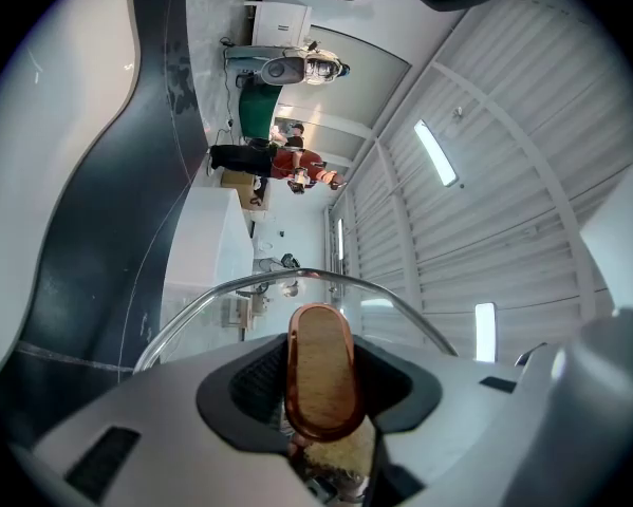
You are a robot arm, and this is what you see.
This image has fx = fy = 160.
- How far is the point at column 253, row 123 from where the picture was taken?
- 208 cm
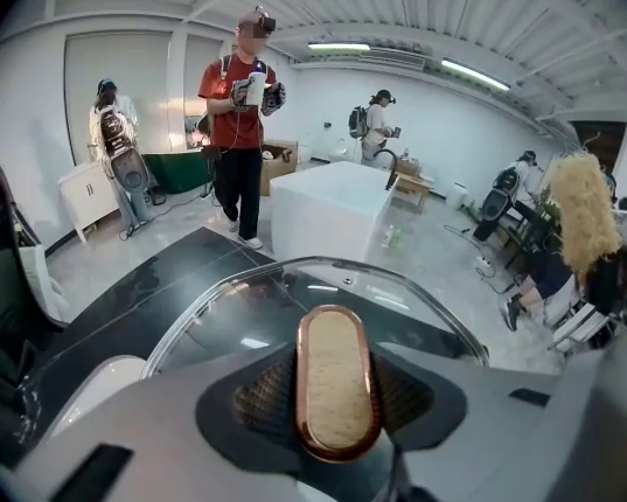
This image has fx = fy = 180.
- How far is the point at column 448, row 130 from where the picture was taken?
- 258 cm
